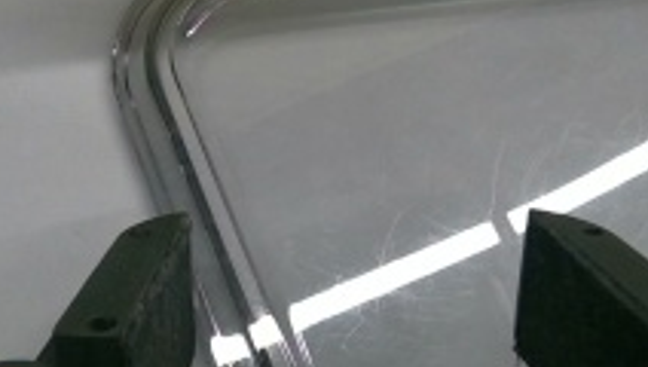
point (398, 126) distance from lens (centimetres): 14.2
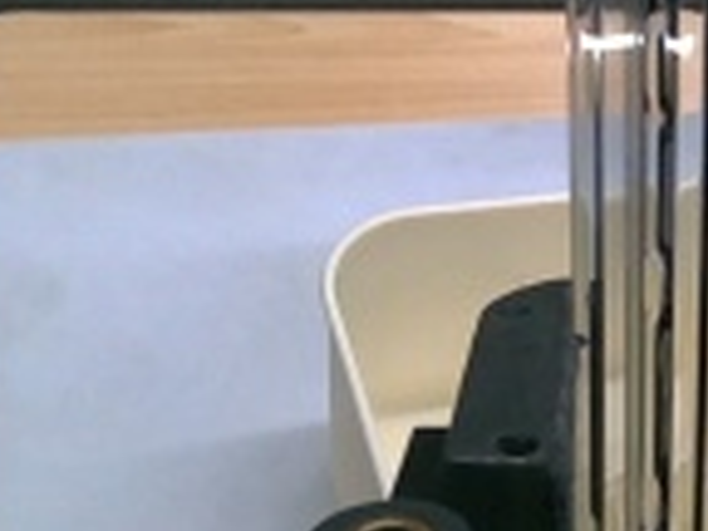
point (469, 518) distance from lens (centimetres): 7.1
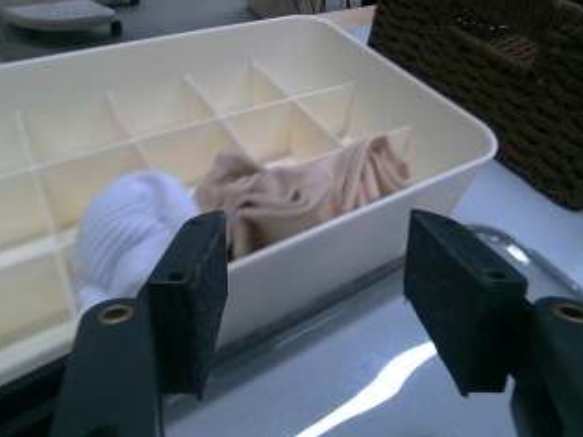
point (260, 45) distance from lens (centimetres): 31.6
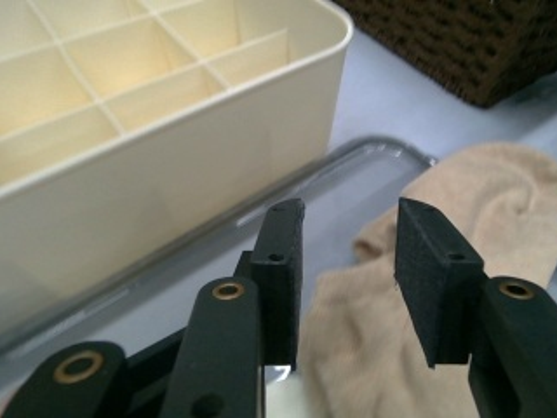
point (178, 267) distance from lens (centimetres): 19.2
